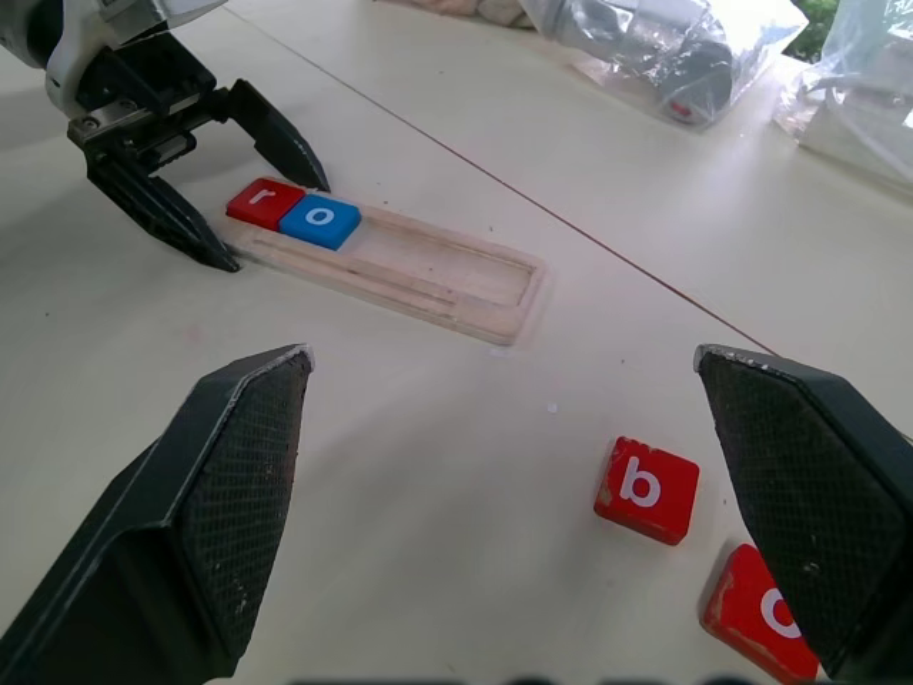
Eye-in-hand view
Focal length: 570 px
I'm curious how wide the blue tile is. 31 mm
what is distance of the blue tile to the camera 268 mm
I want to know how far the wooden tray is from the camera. 262 mm
